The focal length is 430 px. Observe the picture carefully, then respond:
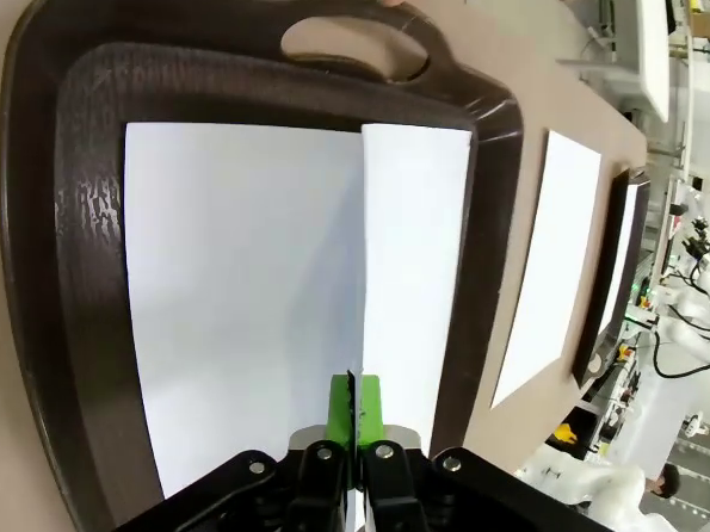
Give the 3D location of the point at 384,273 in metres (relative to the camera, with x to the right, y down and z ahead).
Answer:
(0.017, 0.004, 0.239)

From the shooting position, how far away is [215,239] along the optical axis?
6.34 inches

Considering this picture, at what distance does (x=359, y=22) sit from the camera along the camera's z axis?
0.182 m

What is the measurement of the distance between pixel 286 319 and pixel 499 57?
240 mm

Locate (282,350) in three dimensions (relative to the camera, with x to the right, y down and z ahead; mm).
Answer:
(-34, 40, 200)

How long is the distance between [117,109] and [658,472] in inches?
106.97

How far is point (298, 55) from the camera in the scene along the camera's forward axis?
0.166 m

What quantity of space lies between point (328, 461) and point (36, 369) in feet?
0.311

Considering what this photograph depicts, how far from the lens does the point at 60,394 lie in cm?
12.4

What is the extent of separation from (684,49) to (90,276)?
14.062ft

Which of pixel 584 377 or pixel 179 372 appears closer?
pixel 179 372

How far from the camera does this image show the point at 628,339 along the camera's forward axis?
2.137 metres

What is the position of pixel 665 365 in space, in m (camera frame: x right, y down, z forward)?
(1.759, 0.556, 1.945)

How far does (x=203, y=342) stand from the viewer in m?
0.168

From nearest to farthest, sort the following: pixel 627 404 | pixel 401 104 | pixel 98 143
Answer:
pixel 98 143
pixel 401 104
pixel 627 404

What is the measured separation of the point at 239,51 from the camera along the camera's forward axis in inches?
5.71

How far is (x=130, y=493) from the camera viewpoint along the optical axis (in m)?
0.157

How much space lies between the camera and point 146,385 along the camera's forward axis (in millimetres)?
154

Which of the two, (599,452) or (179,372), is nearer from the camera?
(179,372)

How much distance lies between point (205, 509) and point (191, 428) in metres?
0.102

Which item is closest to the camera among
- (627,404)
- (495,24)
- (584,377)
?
(495,24)

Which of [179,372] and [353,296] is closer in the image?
[179,372]

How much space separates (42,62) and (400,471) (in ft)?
0.492
